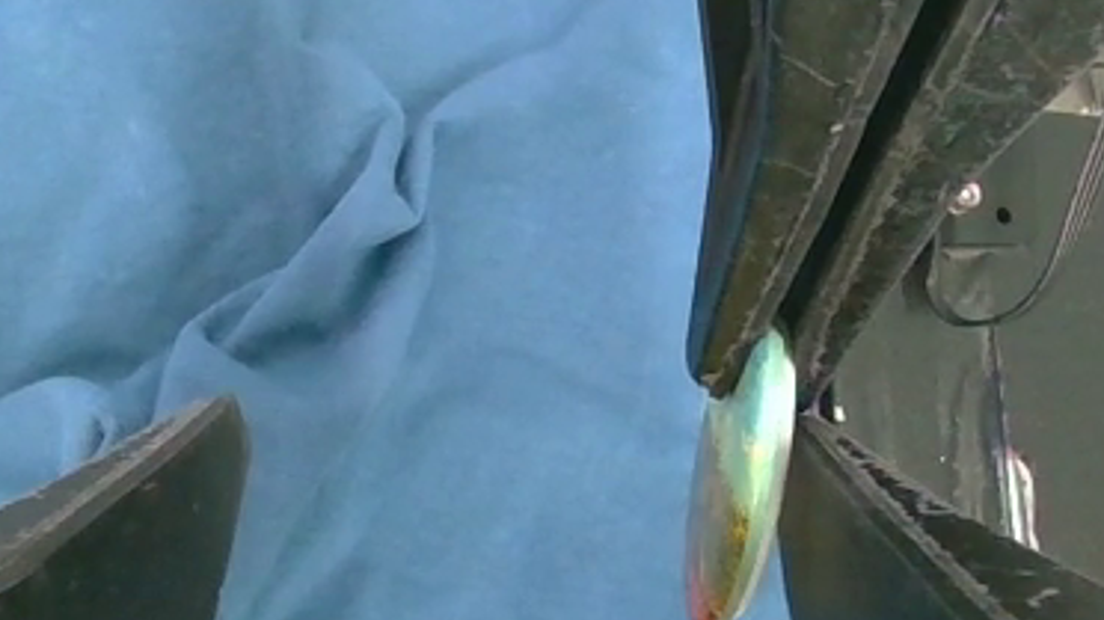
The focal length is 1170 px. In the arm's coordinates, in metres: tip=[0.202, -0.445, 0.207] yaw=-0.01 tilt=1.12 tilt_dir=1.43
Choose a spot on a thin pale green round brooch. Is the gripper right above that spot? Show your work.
Thin pale green round brooch: pixel (743, 455)
Going straight down, the gripper lands at: (368, 495)
Error right in the picture ~ 0.023 m
Error up in the picture ~ -0.004 m
Picture right, in the arm's axes = (cos(yaw), sin(yaw)) = (cos(-0.01), sin(-0.01)) = (1.000, -0.010)
Picture up, in the arm's axes = (-sin(yaw), cos(yaw)) = (0.010, 1.000)
Move = error right * picture right + error up * picture up = 0.023 * (1.000, -0.010) + (-0.004) * (0.010, 1.000) = (0.023, -0.004) m
New position = tip + move = (0.202, -0.445) + (0.023, -0.004) = (0.225, -0.449) m
Length of the move = sqrt(0.023**2 + (-0.004)**2) = 0.023 m
Lined up (within 0.02 m)? 0.023 >= 0.02, so no
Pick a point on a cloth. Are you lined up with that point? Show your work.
Cloth: pixel (57, 105)
Going straight down, the gripper lands at: (368, 495)
Error right in the picture ~ -0.088 m
Error up in the picture ~ 0.104 m
Picture right, in the arm's axes = (cos(yaw), sin(yaw)) = (cos(-0.01), sin(-0.01)) = (1.000, -0.010)
Picture up, in the arm's axes = (-sin(yaw), cos(yaw)) = (0.010, 1.000)
Move = error right * picture right + error up * picture up = -0.088 * (1.000, -0.010) + 0.104 * (0.010, 1.000) = (-0.087, 0.105) m
New position = tip + move = (0.202, -0.445) + (-0.087, 0.105) = (0.115, -0.340) m
Length of the move = sqrt((-0.087)**2 + 0.105**2) = 0.136 m
Lined up (within 0.02 m)? 0.136 >= 0.02, so no
